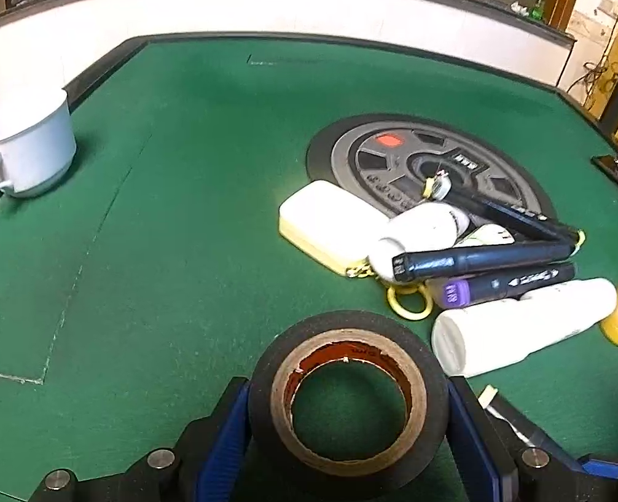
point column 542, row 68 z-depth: 122.7 centimeters
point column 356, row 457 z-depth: 14.9 centimeters
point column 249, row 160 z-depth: 30.6 centimeters
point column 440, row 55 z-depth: 63.1 centimeters
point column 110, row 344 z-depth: 17.6 centimeters
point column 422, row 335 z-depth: 19.5 centimeters
